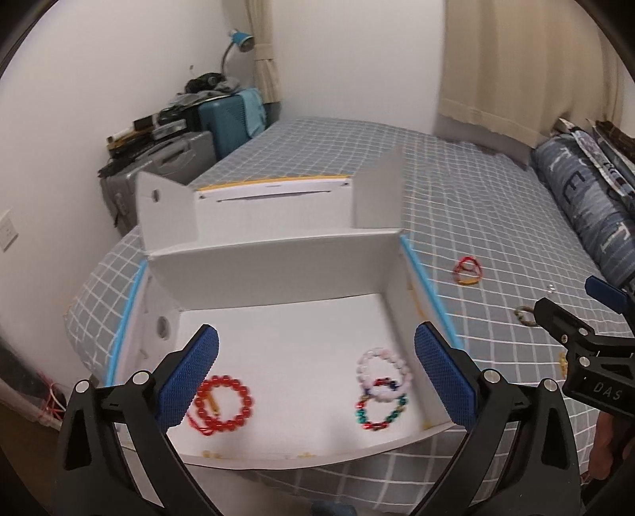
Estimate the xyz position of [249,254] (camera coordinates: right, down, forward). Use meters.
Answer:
(-0.079, -0.008, 0.288)

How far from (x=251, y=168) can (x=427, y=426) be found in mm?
852

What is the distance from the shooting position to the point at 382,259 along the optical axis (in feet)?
1.06

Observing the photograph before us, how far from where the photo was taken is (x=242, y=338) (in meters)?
0.32

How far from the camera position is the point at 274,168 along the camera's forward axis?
79.3 cm

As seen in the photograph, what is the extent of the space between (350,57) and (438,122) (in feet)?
1.80

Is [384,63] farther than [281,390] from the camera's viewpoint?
Yes

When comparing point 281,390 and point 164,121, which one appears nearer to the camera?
point 281,390

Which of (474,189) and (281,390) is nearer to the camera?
(281,390)

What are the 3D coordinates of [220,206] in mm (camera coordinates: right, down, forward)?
(-201, -114, 481)

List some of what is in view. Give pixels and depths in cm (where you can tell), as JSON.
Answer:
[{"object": "pink-white bracelet", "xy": [383, 366]}, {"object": "open white box", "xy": [277, 278], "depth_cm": 32.3}, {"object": "red bead bracelet", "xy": [224, 404]}, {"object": "brown bead bracelet", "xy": [521, 316]}]

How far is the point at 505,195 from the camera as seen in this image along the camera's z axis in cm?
71.3

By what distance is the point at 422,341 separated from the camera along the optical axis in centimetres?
10.3

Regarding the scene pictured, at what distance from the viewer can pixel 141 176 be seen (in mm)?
259

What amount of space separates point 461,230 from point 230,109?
996 mm

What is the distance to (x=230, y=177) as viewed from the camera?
73.1cm

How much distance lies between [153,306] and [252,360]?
15.1 cm

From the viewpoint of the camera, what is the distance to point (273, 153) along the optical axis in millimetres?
886
